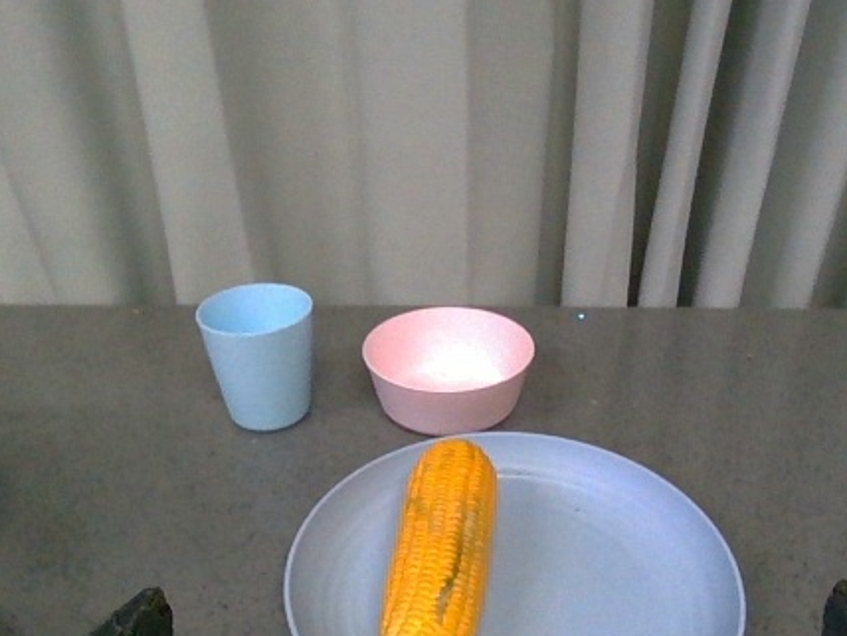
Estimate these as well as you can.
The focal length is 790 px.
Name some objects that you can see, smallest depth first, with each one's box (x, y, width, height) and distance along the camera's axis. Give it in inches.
light blue cup: [196, 283, 117, 149], 19.8 in
pink bowl: [362, 307, 172, 129], 24.0 in

